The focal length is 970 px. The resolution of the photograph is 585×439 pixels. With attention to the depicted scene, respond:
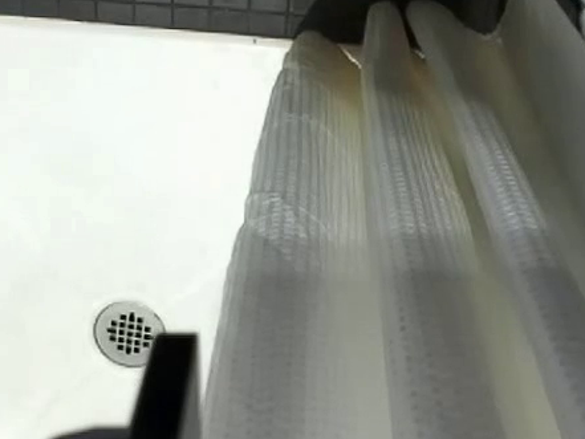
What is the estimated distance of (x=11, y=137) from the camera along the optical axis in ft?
4.593

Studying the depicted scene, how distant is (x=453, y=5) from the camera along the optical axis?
1271 mm

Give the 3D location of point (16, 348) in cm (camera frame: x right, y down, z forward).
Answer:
(-44.8, 21.0, 156.5)

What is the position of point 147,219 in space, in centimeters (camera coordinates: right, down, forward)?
(-21.4, 0.1, 143.7)

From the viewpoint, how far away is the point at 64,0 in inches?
52.10

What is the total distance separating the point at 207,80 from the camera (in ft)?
4.416

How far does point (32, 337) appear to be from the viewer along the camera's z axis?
61.10 inches

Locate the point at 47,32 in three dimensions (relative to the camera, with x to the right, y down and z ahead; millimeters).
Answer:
(-335, -255, 1341)

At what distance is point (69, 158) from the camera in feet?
4.615

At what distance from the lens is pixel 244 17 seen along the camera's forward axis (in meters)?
1.310

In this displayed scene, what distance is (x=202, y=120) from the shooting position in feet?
4.485

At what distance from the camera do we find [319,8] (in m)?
1.294
